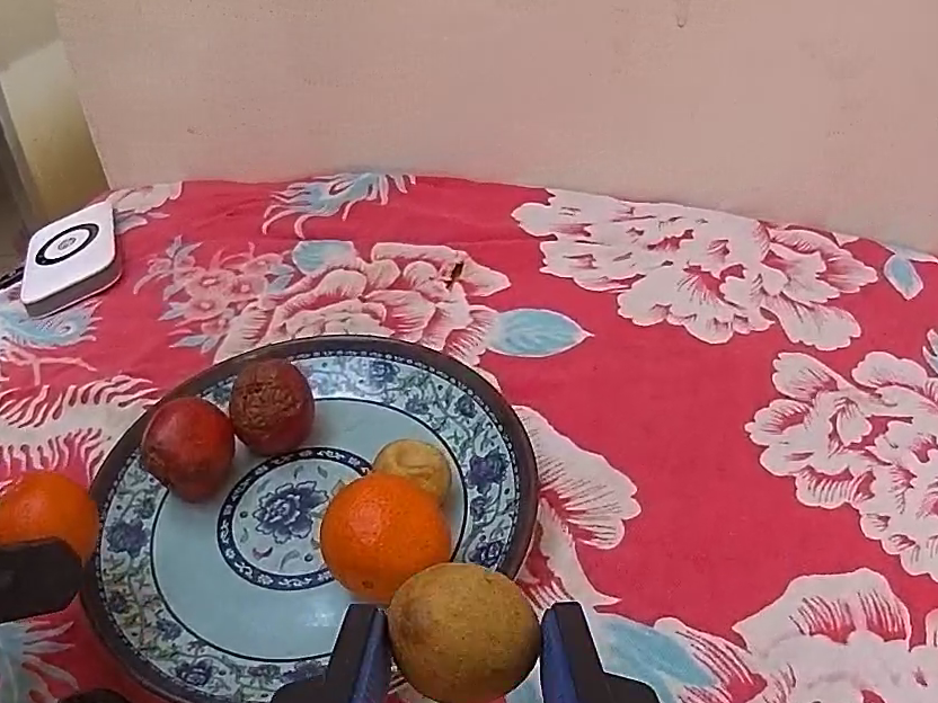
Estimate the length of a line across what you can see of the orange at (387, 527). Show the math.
Real span ≈ 3.2 cm
Endpoints: (330, 567), (431, 498)
Span in pixels = sqrt((431 - 330)^2 + (567 - 498)^2) = 122 px
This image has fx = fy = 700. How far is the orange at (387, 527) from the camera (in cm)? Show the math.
Depth = focal length * real span / span in pixels = 700 * 3.2 / 122 = 18.4 cm
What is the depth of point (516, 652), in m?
0.11
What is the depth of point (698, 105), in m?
0.29
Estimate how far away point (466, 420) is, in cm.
23.1
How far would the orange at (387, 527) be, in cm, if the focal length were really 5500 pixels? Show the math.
Depth = focal length * real span / span in pixels = 5500 * 3.2 / 122 = 144.3 cm
